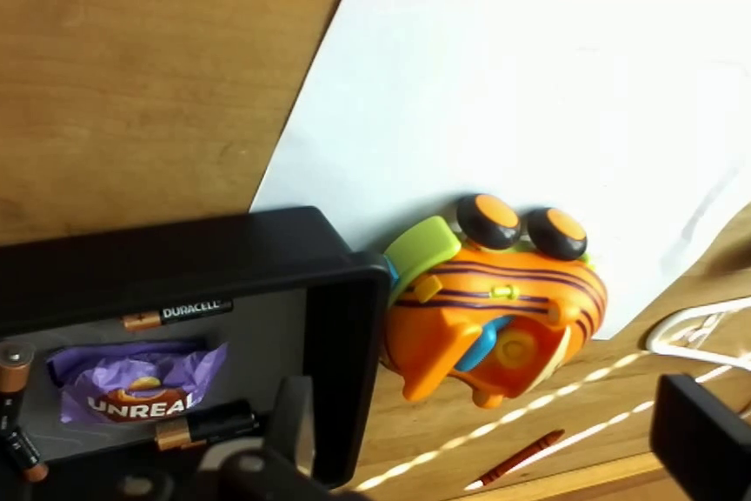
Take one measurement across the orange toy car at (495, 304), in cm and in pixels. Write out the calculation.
Actual size ≈ 10.0 cm
Edges: (493, 406), (498, 199)
Size in the image = sqrt((498 - 493)^2 + (406 - 199)^2) = 207 px
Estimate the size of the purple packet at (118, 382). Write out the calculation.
Actual size ≈ 6.0 cm
Edges: (62, 387), (214, 376)
Size in the image = sqrt((214 - 62)^2 + (387 - 376)^2) = 152 px
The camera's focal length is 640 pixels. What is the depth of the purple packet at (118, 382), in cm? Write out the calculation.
Depth = focal length * actual size / size in the image = 640 * 6.0 / 152 = 25.3 cm
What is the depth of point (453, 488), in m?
0.56
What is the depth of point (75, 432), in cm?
30.6
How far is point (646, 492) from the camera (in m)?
0.68
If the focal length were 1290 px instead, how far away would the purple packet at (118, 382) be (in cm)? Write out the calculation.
Depth = focal length * actual size / size in the image = 1290 * 6.0 / 152 = 50.9 cm
